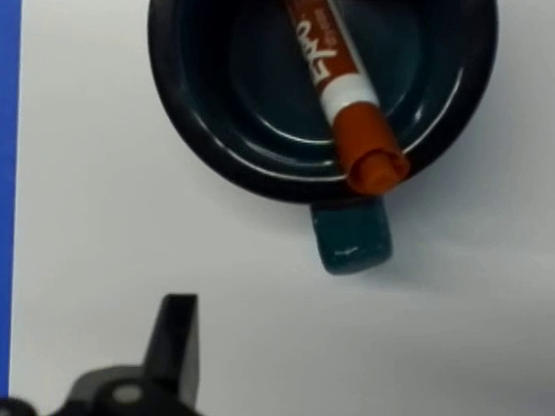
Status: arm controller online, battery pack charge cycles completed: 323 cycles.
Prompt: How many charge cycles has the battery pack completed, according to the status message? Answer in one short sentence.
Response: The battery pack has completed 323 cycles.

Prompt: Compute the depth of point (69, 374) in camera coordinates. Give it in mm.
Response: 340 millimetres

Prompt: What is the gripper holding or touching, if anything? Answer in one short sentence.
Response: The gripper doesn't appear to be holding or touching anything.

Prompt: what is distance of the marker at (348, 82) to the camera
Give it in mm.
Response: 229 millimetres

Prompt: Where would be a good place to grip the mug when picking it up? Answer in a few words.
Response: By its handle.

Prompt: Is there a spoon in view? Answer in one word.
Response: No

